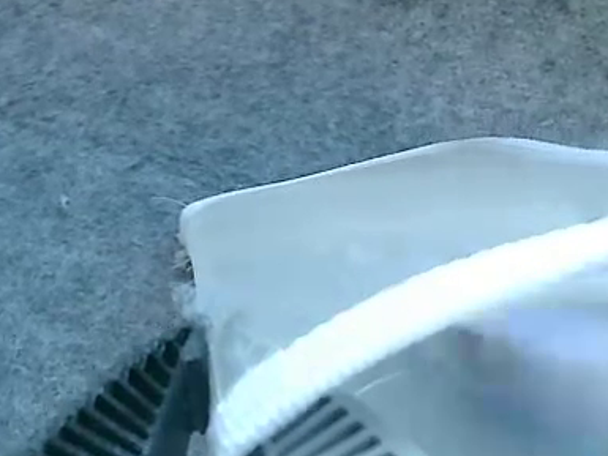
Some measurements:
Depth to the spot at pixel (168, 321), please.
[A] 288 millimetres [B] 133 millimetres [C] 622 millimetres
=> A
For this image, determine the depth of the spot at pixel (370, 186).
[A] 171 millimetres [B] 481 millimetres [C] 807 millimetres [D] 286 millimetres
=> D
distance camera the spot at pixel (315, 71)
[A] 102 millimetres [B] 569 millimetres [C] 320 millimetres [D] 181 millimetres
=> C
